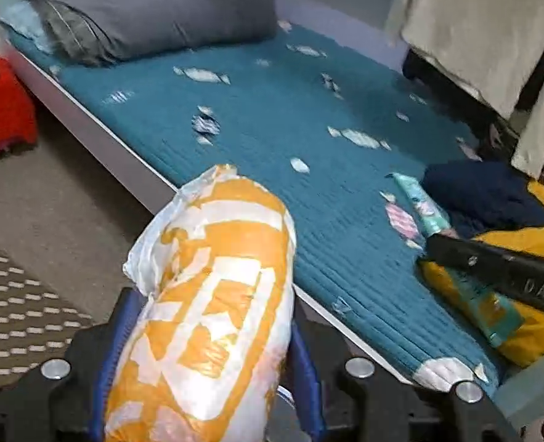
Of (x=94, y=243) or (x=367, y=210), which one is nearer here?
(x=367, y=210)

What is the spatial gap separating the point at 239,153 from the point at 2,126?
0.953m

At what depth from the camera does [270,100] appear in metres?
1.030

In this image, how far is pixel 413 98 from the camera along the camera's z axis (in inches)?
51.25

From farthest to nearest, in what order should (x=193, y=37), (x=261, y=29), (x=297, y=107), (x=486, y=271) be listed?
(x=261, y=29), (x=193, y=37), (x=297, y=107), (x=486, y=271)

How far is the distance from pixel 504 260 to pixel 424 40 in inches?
27.94

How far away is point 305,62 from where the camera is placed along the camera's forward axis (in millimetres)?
1324

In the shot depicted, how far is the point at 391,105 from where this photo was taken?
3.921 feet

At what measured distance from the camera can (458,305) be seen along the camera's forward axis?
607 millimetres

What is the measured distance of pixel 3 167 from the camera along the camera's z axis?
116.4cm

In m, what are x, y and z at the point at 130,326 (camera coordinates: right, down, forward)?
(-0.036, 0.028, 0.090)

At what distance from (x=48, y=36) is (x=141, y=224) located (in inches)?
28.99

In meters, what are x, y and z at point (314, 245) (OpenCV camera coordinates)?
(0.075, 0.044, 0.666)

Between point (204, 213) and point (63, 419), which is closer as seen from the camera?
point (63, 419)

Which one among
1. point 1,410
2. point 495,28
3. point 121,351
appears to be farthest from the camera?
point 495,28

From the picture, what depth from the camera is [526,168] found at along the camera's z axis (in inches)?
26.15

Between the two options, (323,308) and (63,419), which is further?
(323,308)

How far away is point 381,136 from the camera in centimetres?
102.2

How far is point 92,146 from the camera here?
0.928 meters

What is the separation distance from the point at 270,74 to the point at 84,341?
1208 mm

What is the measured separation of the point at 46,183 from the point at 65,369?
4.410 feet

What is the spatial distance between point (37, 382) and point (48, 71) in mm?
1211

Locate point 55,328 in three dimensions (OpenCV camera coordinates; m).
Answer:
(-0.125, 0.066, 0.190)
